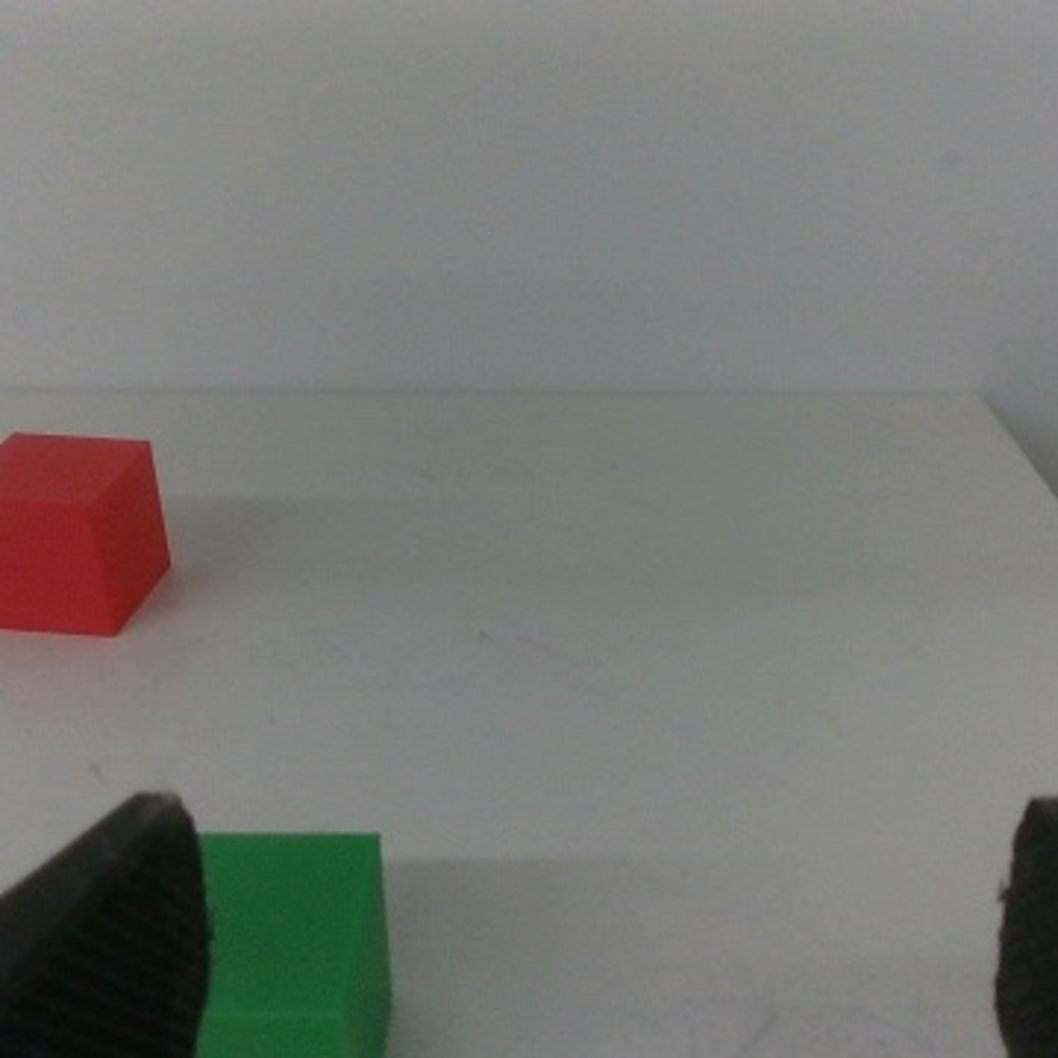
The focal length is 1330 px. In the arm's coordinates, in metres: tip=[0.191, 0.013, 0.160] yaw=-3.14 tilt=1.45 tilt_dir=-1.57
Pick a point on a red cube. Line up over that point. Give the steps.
Red cube: pixel (51, 530)
Going straight down, the gripper lands: below the image
Offset right in the image ~ -0.167 m
Offset up in the image ~ 0.300 m
Image right, in the arm's axes = (cos(yaw), sin(yaw)) = (cos(-3.14), sin(-3.14)) = (-1.000, -0.002)
Image up, in the arm's axes = (-sin(yaw), cos(yaw)) = (0.002, -1.000)
Move = offset right * image right + offset up * image up = -0.167 * (-1.000, -0.002) + 0.300 * (0.002, -1.000) = (0.168, -0.300) m
Goal = tip + move = (0.191, 0.013) + (0.168, -0.300) = (0.359, -0.287) m
Distance to move = sqrt(0.168**2 + (-0.300)**2) = 0.344 m
Already lined up (within 0.02 m)? 0.344 >= 0.02, so no
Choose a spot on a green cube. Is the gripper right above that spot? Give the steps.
Green cube: pixel (298, 941)
Going straight down, the gripper lands: below the image
Offset right in the image ~ -0.053 m
Offset up in the image ~ 0.106 m
Image right, in the arm's axes = (cos(yaw), sin(yaw)) = (cos(-3.14), sin(-3.14)) = (-1.000, -0.002)
Image up, in the arm's axes = (-sin(yaw), cos(yaw)) = (0.002, -1.000)
Move = offset right * image right + offset up * image up = -0.053 * (-1.000, -0.002) + 0.106 * (0.002, -1.000) = (0.053, -0.106) m
Goal = tip + move = (0.191, 0.013) + (0.053, -0.106) = (0.244, -0.093) m
Distance to move = sqrt(0.053**2 + (-0.106)**2) = 0.119 m
Lined up (within 0.02 m)? 0.119 >= 0.02, so no
